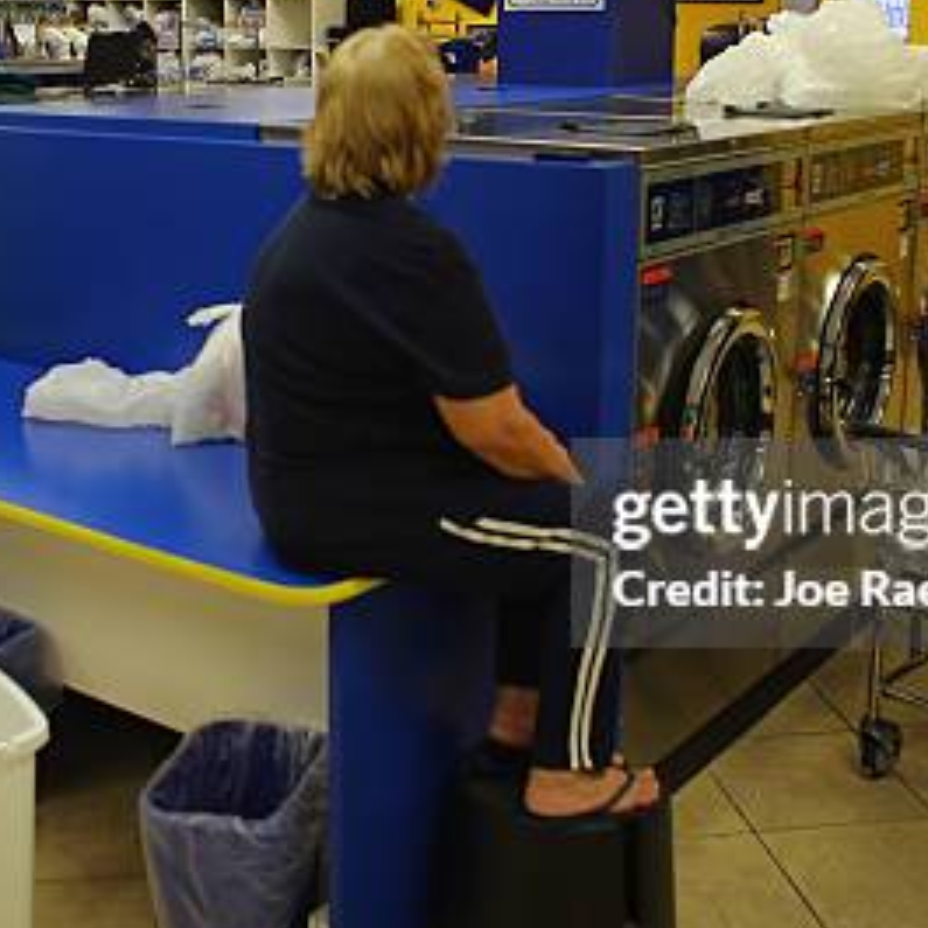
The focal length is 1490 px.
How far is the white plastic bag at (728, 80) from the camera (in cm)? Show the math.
Opposite edges: (687, 83), (781, 83)
Actual span ≈ 24.1 cm
Apparent span = 781 - 687 = 94 px
Depth = focal length × actual span / apparent span = 1490 × 24.1 / 94 = 382.0 cm
